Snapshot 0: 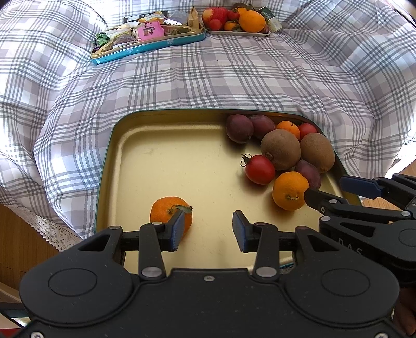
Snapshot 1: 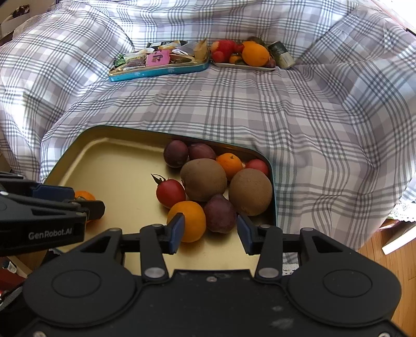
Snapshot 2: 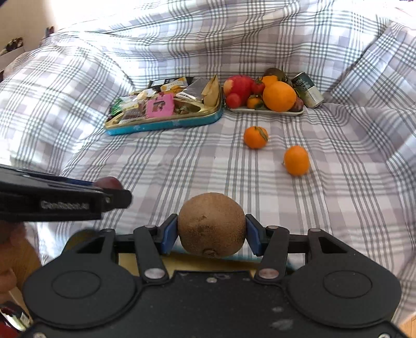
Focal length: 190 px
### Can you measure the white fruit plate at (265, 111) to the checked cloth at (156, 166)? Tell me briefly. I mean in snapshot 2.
Just about 10.2 in.

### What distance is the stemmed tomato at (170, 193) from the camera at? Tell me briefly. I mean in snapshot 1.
Depth: 8.9 in.

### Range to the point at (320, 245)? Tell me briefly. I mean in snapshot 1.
About 2.9 in from the camera.

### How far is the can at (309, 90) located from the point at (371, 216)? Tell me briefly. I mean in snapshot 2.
I get 14.0 in.

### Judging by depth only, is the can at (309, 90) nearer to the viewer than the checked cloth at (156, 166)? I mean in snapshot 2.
No

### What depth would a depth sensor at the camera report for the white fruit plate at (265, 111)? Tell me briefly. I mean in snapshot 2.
15.9 in, roughly.

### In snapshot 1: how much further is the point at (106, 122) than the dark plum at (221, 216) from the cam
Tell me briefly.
About 5.4 in.

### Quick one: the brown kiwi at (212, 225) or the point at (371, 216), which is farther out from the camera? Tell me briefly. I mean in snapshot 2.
Looks like the point at (371, 216).

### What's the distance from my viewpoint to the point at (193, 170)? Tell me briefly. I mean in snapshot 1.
Its depth is about 9.2 in.

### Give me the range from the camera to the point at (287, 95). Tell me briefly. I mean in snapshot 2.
Looks like 14.2 in.

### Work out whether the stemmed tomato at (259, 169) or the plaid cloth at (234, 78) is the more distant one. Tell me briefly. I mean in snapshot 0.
It would be the plaid cloth.

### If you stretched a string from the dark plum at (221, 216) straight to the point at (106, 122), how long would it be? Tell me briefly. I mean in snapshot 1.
About 11.8 in.

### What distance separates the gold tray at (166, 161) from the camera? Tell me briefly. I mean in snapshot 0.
Its depth is about 9.9 in.

